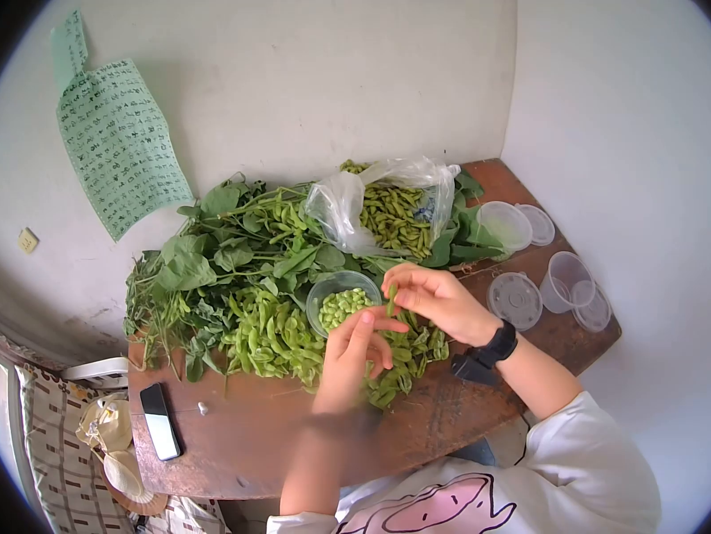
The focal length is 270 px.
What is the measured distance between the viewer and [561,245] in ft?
1.649

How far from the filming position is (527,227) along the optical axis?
453mm

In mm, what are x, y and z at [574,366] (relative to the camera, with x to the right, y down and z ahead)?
(403, 187, 359)

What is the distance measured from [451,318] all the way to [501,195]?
1.461 ft

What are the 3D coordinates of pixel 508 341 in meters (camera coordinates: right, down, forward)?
(0.187, 0.092, 0.288)

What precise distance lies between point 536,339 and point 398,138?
0.509 m

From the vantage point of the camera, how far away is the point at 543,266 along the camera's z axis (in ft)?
1.581

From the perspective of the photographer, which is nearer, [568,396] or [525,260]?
[568,396]

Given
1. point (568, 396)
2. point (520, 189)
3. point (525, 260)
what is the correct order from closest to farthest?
point (568, 396) → point (525, 260) → point (520, 189)

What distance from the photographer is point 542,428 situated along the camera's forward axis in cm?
25.8

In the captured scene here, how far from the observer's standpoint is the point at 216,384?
42.6 centimetres

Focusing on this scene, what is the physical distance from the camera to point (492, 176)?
617 millimetres

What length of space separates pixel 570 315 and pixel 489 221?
26.2 centimetres

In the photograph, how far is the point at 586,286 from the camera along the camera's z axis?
0.421 meters

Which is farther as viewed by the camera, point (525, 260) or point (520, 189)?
point (520, 189)

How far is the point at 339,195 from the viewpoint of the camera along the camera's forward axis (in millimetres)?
424

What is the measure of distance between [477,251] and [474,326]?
189 millimetres

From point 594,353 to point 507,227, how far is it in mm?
318

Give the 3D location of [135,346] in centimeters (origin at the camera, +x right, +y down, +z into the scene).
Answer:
(-52.7, 18.8, 46.8)

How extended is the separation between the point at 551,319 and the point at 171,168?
2.667ft

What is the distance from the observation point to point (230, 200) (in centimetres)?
47.7

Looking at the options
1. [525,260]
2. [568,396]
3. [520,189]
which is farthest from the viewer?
[520,189]
